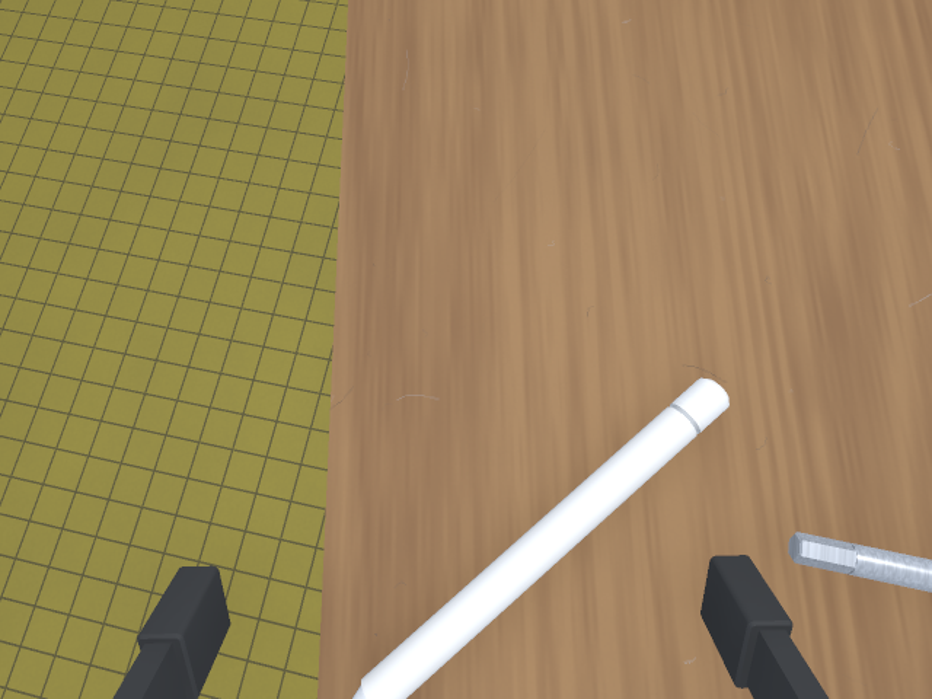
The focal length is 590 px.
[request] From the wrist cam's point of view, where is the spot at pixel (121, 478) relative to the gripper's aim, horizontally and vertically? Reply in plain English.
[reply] Roughly 8 cm left and 1 cm up.
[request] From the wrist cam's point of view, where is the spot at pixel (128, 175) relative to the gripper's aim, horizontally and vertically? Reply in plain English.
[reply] Roughly 9 cm left and 7 cm up.
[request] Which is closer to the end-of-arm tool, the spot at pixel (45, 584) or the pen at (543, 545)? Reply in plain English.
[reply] The pen at (543, 545) sits closer.
